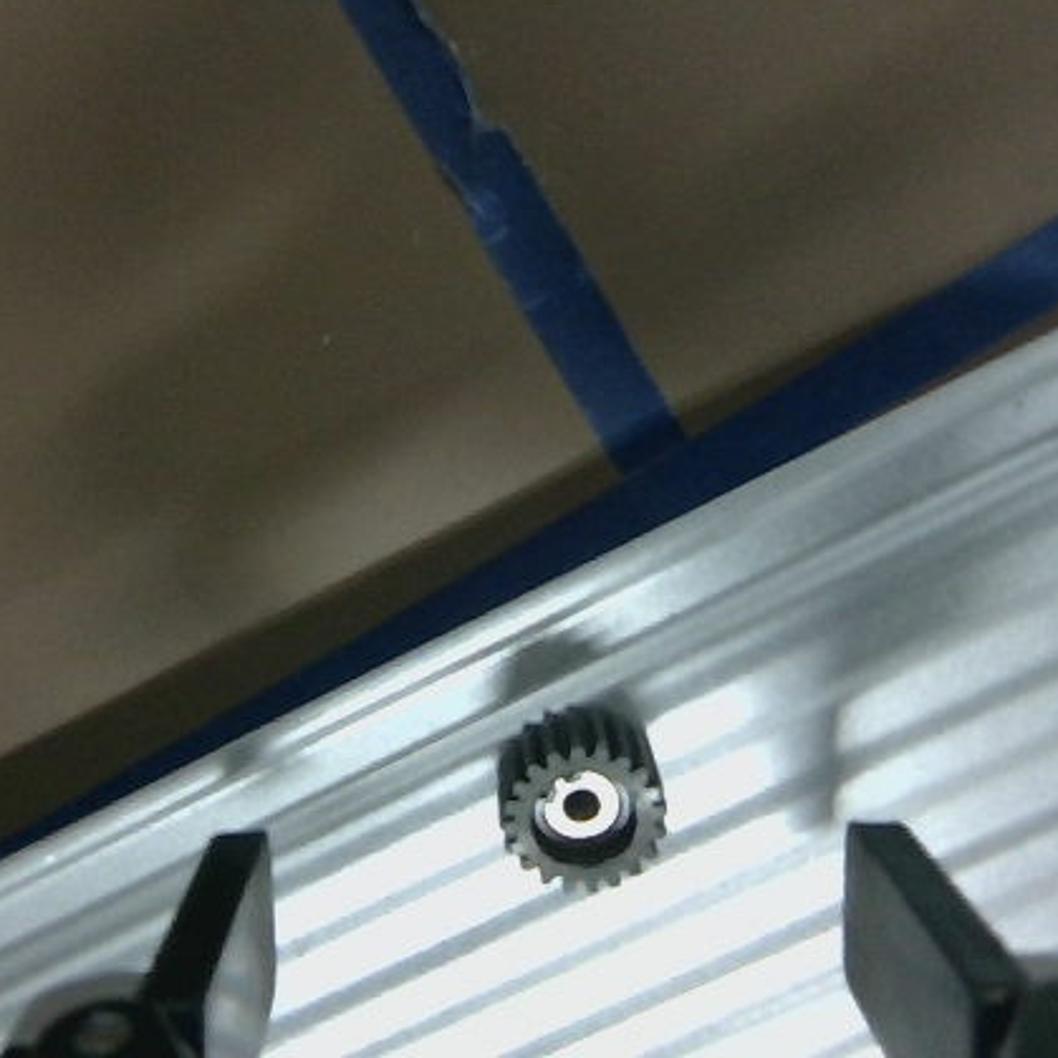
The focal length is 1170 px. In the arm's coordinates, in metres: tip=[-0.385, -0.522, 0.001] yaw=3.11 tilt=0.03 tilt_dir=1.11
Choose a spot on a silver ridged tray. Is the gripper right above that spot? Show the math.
Silver ridged tray: pixel (970, 576)
Spot straight below the gripper: (552, 863)
Offset right in the image ≈ 0.055 m
Offset up in the image ≈ 0.041 m
Image right, in the arm's axes = (cos(yaw), sin(yaw)) = (cos(3.11), sin(3.11)) = (-1.000, 0.032)
Image up, in the arm's axes = (-sin(yaw), cos(yaw)) = (-0.032, -1.000)
Move = offset right × image right + offset up × image up = 0.055 × (-1.000, 0.032) + 0.041 × (-0.032, -1.000) = (-0.056, -0.039) m
New position = tip + move = (-0.385, -0.522) + (-0.056, -0.039) = (-0.441, -0.561) m
Distance to move = √((-0.056)² + (-0.039)²) = 0.068 m
Lined up (within 0.02 m)? 0.068 ≥ 0.02, so no
